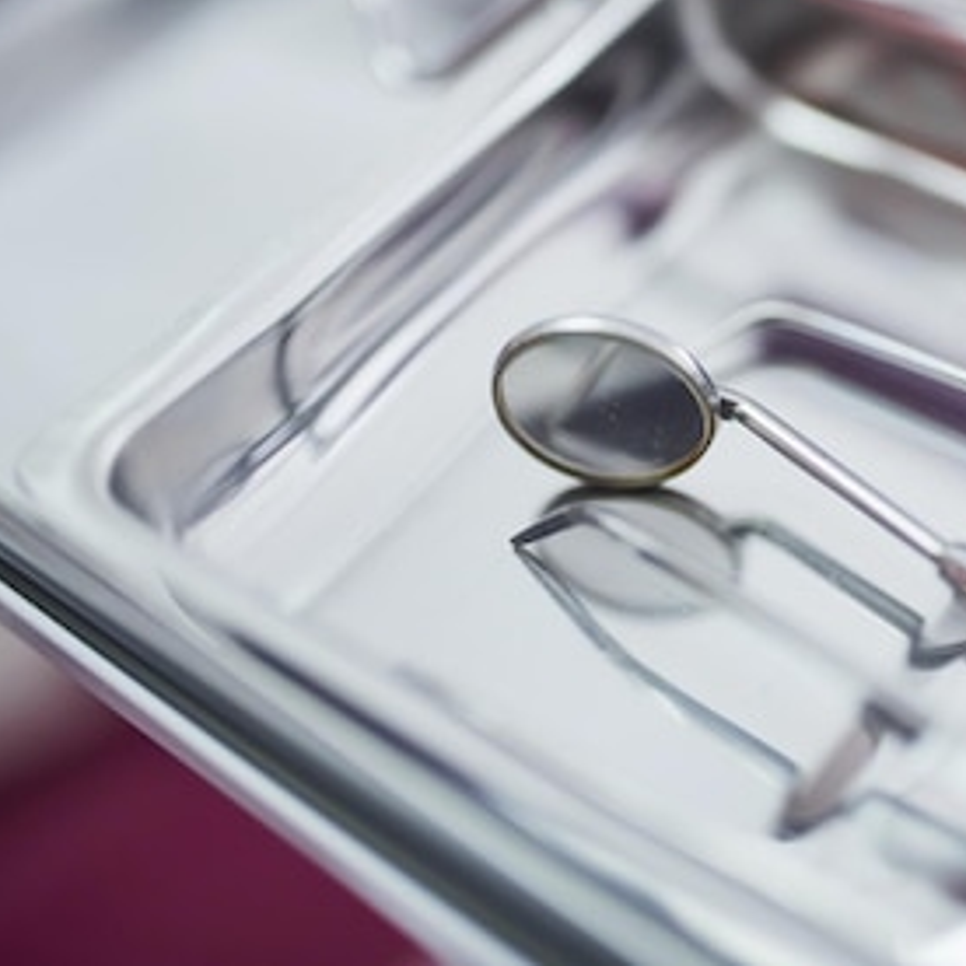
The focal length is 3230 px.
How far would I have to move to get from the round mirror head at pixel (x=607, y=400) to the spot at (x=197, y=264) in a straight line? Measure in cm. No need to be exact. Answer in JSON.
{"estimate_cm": 5}
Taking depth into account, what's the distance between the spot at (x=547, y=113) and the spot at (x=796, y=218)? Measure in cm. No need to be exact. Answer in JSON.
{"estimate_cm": 3}
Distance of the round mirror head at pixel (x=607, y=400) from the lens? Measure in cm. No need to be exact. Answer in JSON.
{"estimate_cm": 30}
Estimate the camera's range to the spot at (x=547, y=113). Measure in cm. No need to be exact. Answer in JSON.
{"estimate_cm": 33}
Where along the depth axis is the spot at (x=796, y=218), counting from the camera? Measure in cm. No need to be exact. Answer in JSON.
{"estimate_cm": 34}
